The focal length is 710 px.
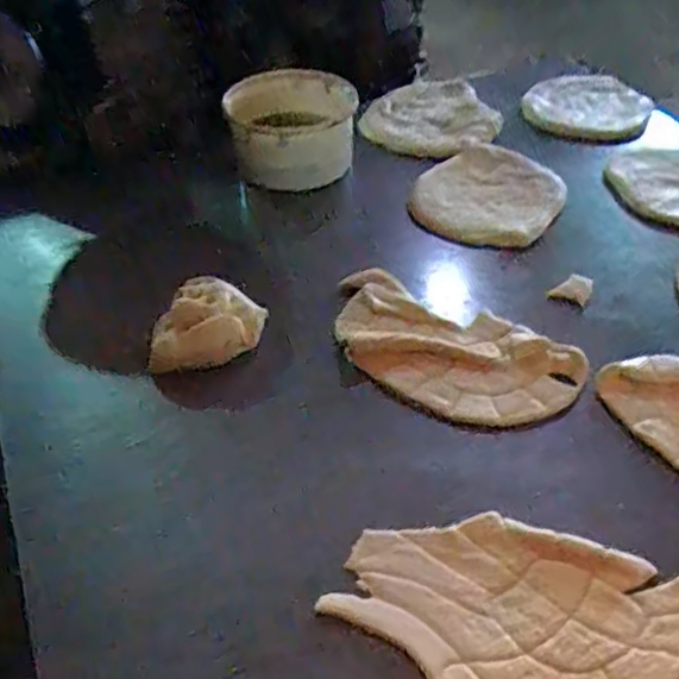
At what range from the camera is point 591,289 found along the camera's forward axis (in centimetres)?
100.9

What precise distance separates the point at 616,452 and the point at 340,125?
0.702 m

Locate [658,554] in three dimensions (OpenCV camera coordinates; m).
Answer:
(0.329, 0.222, 0.728)

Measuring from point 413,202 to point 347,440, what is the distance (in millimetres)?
513

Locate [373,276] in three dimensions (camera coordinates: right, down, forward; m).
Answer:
(0.050, -0.091, 1.032)

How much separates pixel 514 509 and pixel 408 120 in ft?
3.076

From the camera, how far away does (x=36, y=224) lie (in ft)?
3.772

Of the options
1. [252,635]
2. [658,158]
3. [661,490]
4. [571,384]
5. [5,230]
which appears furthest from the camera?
[658,158]

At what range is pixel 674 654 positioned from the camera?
0.621 m

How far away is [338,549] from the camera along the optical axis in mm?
725

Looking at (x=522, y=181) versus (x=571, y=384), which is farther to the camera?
(x=522, y=181)

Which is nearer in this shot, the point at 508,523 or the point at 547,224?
the point at 508,523

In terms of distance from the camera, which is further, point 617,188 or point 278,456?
point 617,188

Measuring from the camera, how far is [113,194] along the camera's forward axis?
1273mm

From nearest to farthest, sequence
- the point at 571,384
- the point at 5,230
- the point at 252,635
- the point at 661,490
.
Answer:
the point at 252,635 → the point at 661,490 → the point at 571,384 → the point at 5,230

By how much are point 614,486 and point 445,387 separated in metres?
0.227

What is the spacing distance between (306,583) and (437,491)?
0.167 metres

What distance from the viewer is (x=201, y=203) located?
4.210 ft

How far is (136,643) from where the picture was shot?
0.668 metres

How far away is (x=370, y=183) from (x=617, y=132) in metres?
0.479

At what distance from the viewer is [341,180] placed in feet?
4.235

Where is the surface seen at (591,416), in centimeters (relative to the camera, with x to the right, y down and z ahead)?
(29.5, 9.1, 82.9)

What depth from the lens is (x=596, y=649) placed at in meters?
0.628
